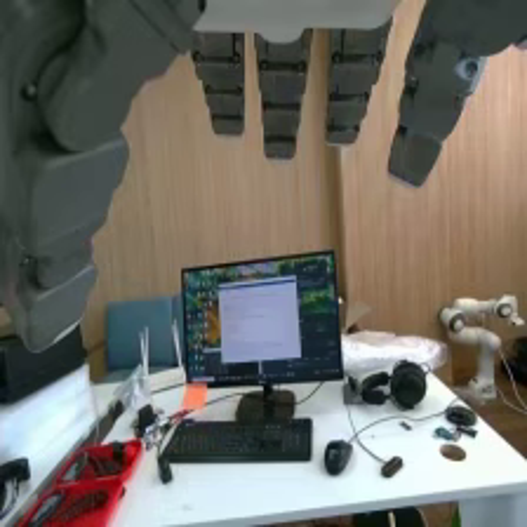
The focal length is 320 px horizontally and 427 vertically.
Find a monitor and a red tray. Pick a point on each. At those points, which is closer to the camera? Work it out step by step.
Monitor: at (259, 316), depth ≈ 110.6 cm
Red tray: at (88, 483), depth ≈ 85.0 cm
Depths: 85.0 < 110.6
Closer: red tray
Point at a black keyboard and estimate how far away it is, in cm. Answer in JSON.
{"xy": [238, 441], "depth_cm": 96.0}
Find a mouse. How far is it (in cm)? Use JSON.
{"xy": [337, 457], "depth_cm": 82.3}
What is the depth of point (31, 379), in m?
1.09
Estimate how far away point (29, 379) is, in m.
1.08
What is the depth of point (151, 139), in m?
2.83
